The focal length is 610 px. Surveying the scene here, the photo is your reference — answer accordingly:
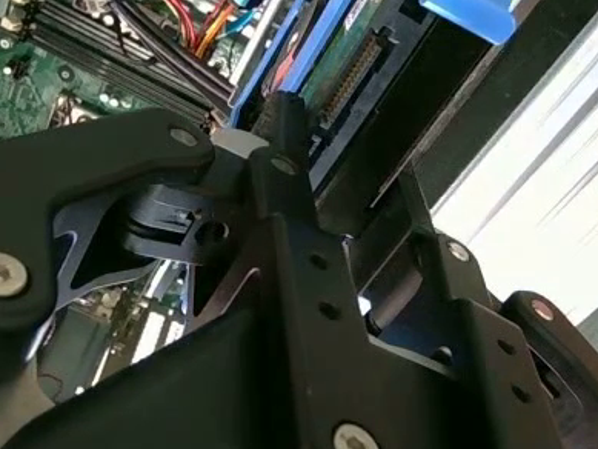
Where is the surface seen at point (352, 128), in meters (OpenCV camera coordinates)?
(0.012, -0.021, 0.134)

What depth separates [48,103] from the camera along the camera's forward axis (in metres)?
0.426

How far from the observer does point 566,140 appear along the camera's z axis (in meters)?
0.436

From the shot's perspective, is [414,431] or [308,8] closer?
[414,431]

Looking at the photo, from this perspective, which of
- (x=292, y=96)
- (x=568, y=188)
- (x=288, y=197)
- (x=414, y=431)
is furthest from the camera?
(x=568, y=188)

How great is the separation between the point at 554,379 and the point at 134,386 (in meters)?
0.075

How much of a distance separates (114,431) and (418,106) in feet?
0.308

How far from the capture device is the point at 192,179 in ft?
0.350

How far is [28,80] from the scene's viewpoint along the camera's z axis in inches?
16.41

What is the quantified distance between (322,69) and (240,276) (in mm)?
63

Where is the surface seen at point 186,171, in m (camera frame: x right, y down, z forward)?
(-0.019, -0.009, 0.103)

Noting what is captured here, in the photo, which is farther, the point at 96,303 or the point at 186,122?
the point at 96,303

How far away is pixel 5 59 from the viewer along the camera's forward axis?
0.409 metres

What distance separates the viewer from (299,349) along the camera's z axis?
0.245 feet

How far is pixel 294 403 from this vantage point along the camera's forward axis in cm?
6.8

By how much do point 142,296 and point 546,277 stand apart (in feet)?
1.070

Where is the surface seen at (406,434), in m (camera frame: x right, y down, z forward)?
(0.014, 0.027, 0.079)

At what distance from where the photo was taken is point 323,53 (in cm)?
14.2

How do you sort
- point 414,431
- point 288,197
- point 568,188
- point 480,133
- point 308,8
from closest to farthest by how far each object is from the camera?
1. point 414,431
2. point 288,197
3. point 308,8
4. point 480,133
5. point 568,188

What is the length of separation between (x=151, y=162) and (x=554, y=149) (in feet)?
1.327

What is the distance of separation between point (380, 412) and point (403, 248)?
0.193 feet

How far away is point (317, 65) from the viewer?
14.4 centimetres

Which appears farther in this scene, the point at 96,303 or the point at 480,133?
the point at 96,303
